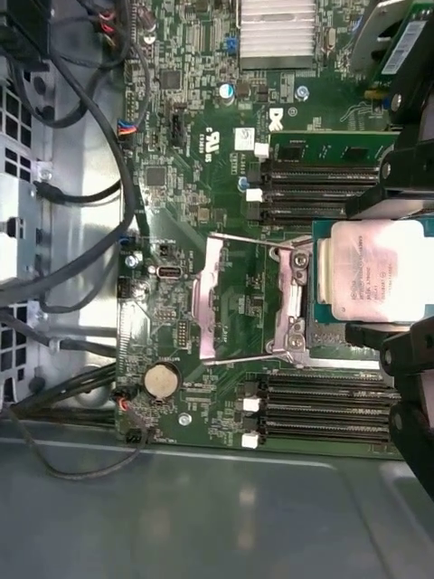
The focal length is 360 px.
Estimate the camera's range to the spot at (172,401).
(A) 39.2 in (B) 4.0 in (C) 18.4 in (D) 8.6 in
D
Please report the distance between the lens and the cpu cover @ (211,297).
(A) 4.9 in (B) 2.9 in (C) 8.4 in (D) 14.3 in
C
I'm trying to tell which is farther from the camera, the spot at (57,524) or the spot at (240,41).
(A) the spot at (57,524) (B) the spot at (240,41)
B
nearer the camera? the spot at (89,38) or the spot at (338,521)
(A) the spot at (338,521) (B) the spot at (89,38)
A
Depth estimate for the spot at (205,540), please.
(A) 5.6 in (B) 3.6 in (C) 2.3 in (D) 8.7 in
A
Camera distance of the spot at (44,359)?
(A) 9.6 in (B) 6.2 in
A
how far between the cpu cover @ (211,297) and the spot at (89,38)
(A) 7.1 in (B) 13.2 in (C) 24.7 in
A
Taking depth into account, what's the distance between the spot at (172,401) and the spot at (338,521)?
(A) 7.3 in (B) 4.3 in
B
